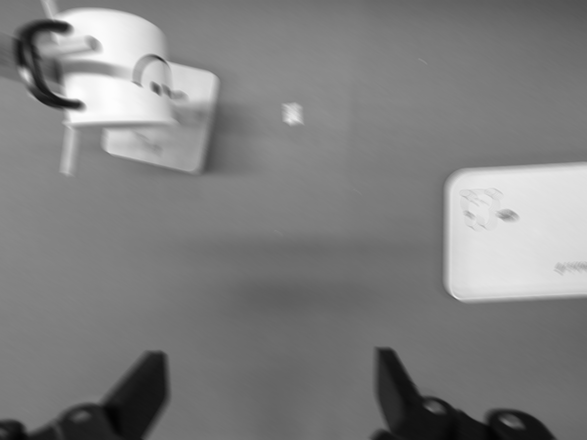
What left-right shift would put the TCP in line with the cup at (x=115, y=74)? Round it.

14cm to the left

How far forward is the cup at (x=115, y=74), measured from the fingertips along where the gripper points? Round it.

14cm

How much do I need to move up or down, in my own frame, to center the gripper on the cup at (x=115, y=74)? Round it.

17cm up

